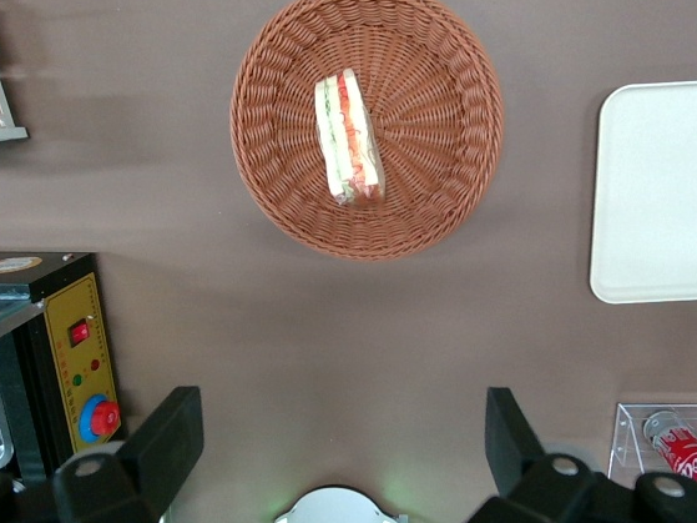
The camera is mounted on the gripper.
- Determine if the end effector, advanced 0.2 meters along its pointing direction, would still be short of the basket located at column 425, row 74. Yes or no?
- yes
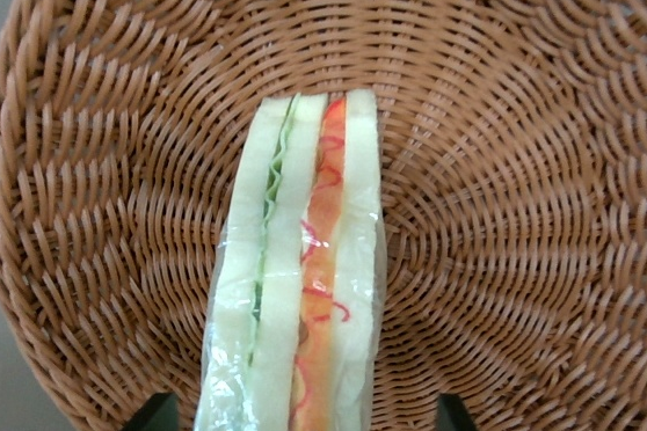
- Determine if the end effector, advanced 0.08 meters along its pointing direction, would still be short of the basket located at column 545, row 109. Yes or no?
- no
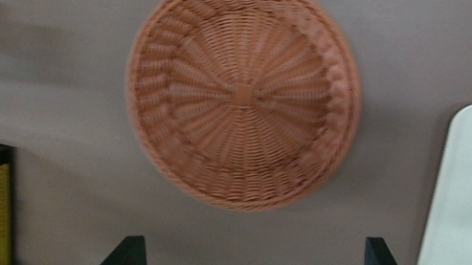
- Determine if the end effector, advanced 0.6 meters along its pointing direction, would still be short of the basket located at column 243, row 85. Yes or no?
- no
